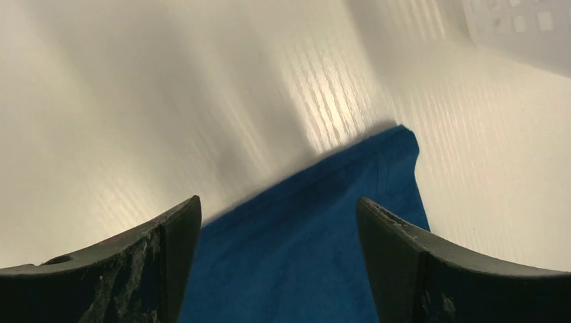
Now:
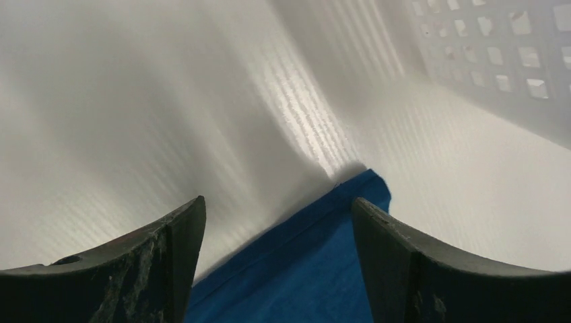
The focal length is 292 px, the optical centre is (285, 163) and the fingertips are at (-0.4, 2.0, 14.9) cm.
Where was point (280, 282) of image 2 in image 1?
[300, 225]
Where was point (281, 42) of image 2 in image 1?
out of view
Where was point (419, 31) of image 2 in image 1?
out of view
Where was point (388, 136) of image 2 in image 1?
[422, 95]
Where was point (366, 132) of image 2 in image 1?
[400, 90]
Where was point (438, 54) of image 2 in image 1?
[481, 9]
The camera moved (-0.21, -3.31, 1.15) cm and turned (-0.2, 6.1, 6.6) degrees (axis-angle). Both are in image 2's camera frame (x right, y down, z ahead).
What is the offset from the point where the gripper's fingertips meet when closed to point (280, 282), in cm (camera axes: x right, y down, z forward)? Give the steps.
Same point in image 1: (300, 225)
Lens distortion: small
Without the rotation = (300, 225) rotated by (0.2, -6.1, -6.6) degrees = (276, 224)
Disparity in y = 224 - 282 = -58 px
Pixels from centre = 224 - 163 = 61 px
Depth = (focal length * move down - pixels from centre * move ahead) / disparity = (292 * (-3.31) - 61 * 1.15) / (-58) = (-966.52 - 70.15) / (-58) = -1036.67 / (-58) = 17.9 cm
Right of the camera = (x - centre x) * depth / focal length = (280 - 285) * 17.9 / 292 = -0.3 cm
Down from the camera = (y - centre y) * depth / focal length = (282 - 163) * 17.9 / 292 = 7.3 cm
Offset = (right, down, depth) - fingertips = (-0.3, 7.3, 17.9) - (-0.4, 2.0, 14.9) = (0.1, 5.3, 3.0) cm
Between the fingers? no
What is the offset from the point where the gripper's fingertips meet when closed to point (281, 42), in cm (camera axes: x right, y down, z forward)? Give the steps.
Same point in image 1: out of view, so can't triangulate
Depth by eye ≈ 14.0 cm
Right of the camera = (x - centre x) * depth / focal length = (281 - 285) * 14.0 / 292 = -0.2 cm
Down from the camera = (y - centre y) * depth / focal length = (42 - 163) * 14.0 / 292 = -5.8 cm
Offset = (right, down, depth) - fingertips = (-0.2, -5.8, 14.0) - (-0.4, 2.0, 14.9) = (0.2, -7.8, -0.9) cm
Between the fingers? no
